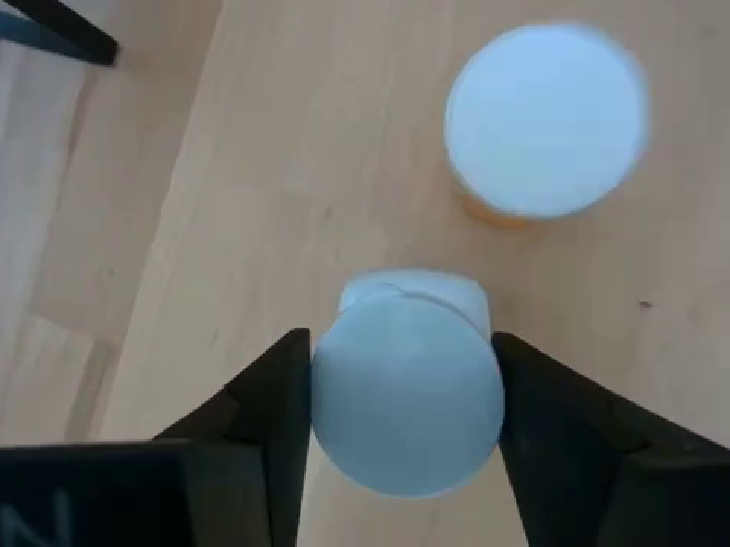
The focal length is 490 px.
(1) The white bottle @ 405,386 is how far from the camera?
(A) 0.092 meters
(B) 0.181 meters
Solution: (A)
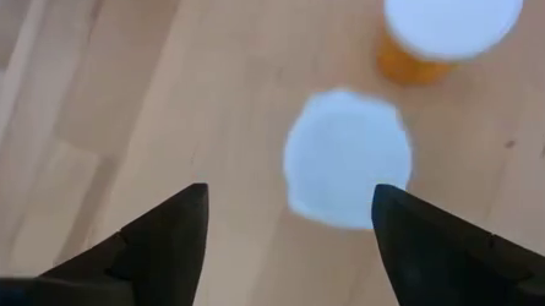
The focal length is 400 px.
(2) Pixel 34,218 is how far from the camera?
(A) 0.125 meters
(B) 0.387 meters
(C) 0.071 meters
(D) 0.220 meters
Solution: (D)
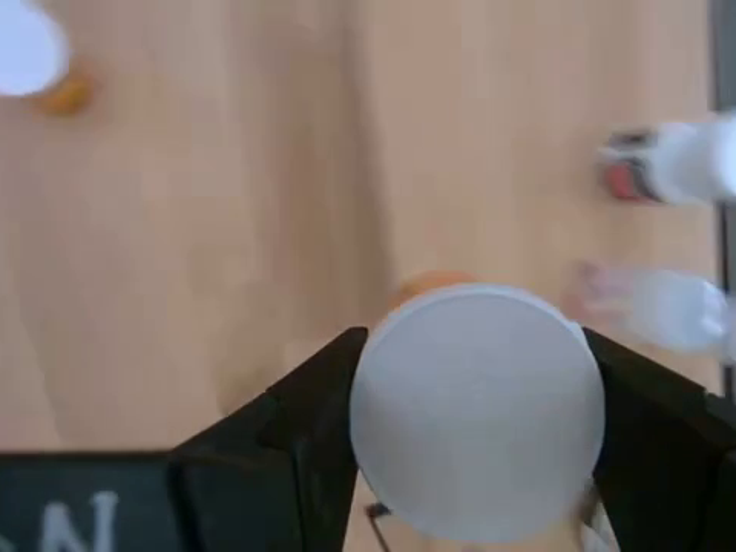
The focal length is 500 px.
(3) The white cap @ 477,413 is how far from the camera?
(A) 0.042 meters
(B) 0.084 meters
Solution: (B)
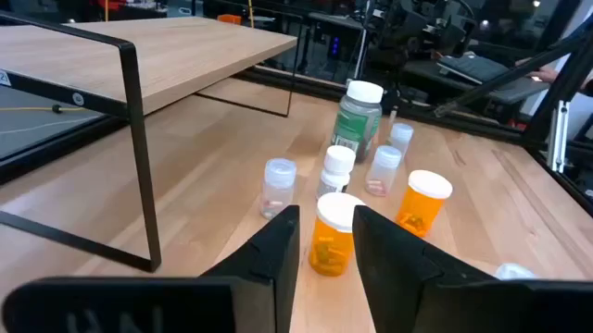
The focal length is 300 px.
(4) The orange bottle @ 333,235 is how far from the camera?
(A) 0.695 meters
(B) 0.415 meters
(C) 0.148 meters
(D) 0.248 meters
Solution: (D)
